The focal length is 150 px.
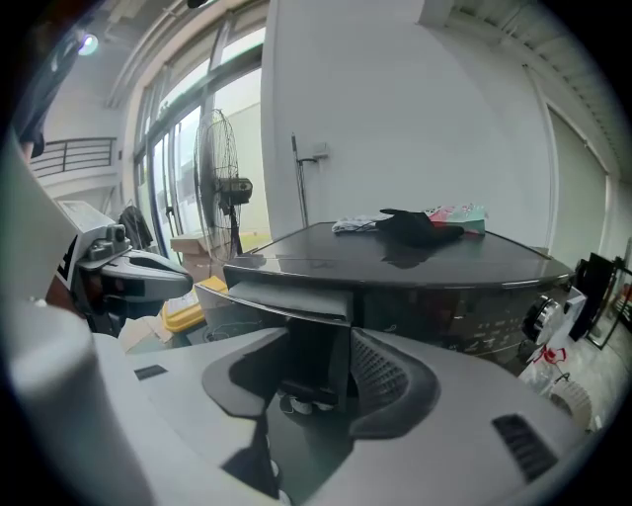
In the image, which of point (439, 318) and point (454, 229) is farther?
point (454, 229)

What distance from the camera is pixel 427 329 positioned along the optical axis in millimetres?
127

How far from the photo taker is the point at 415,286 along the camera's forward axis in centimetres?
12.5

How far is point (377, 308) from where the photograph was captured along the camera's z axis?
0.141 meters

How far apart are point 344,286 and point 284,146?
1002 mm

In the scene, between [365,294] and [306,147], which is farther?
[306,147]

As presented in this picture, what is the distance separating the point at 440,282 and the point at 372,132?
944mm

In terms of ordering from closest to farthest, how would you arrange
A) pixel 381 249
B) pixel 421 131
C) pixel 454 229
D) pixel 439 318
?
pixel 439 318 → pixel 381 249 → pixel 454 229 → pixel 421 131

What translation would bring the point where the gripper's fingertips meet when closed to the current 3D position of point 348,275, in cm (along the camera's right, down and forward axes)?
(3.8, -3.2, 5.0)

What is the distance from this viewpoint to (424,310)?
0.409 feet

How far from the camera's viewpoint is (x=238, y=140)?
116.8cm

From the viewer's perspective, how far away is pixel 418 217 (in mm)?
229

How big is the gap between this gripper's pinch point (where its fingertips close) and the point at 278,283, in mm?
91

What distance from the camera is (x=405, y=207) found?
793mm

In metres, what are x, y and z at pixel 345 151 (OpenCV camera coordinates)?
(0.152, -0.600, 0.762)

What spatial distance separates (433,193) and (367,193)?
403 mm

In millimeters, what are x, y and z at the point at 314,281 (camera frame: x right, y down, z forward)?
(-5, 29, 163)

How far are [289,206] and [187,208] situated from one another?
1763mm

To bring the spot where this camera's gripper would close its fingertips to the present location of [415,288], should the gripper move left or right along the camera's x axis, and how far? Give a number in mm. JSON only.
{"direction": "right", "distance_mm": 97}

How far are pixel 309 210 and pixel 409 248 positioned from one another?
0.774 m

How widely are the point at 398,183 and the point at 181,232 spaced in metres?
2.676

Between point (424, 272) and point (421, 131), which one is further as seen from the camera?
point (421, 131)

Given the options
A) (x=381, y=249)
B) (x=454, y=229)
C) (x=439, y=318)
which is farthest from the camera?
(x=454, y=229)

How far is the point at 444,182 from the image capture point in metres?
0.686

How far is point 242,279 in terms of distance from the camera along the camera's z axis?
211mm

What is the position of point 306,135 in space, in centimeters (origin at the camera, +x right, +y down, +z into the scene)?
(-7.5, -72.5, 76.8)

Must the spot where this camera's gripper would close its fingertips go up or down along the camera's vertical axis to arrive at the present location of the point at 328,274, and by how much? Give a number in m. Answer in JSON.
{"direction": "up", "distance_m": 0.032}
